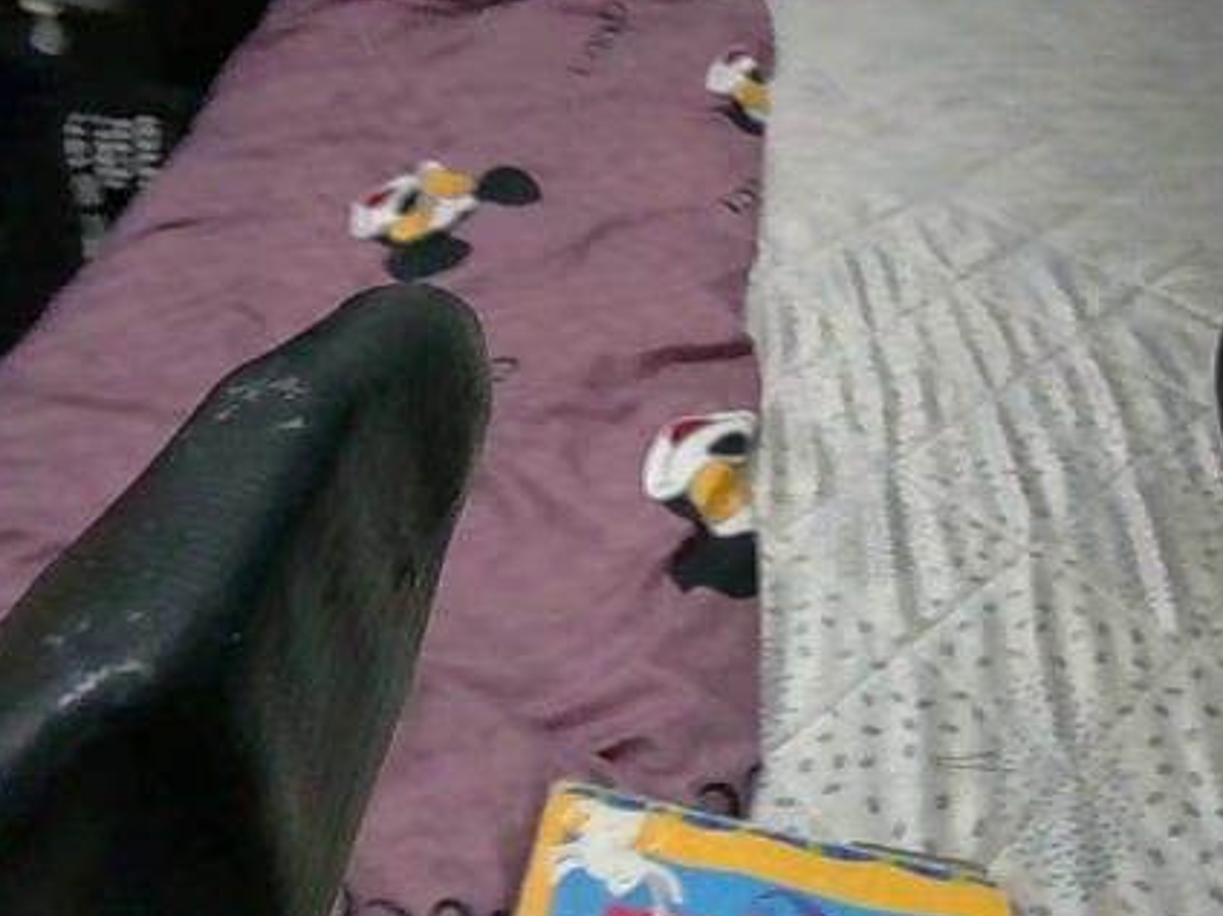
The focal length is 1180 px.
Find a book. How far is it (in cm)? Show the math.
Location: (761, 908)
Edges: (524, 882), (993, 882)
Size in the image = 993 - 524 = 469 px
Actual size ≈ 17.4 cm
Distance = focal length × actual size / size in the image = 1180 × 17.4 / 469 = 43.8 cm
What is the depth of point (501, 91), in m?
0.931
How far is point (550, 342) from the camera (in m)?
0.678
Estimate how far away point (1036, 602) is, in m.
0.580
